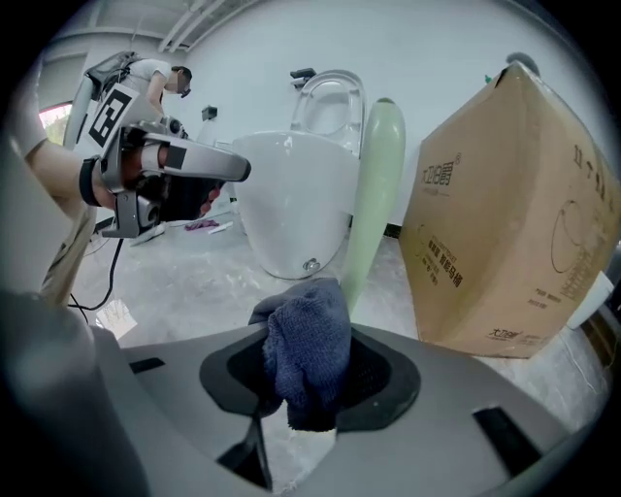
Relative to the camera, the spot at 310,115 sits at a depth of 61.9cm.
When the spot at 436,267 and the spot at 250,283 are compared by distance to the camera, the closer is the spot at 436,267.
The direct distance between the spot at 245,290 and the spot at 411,168 works out to 109.0cm.
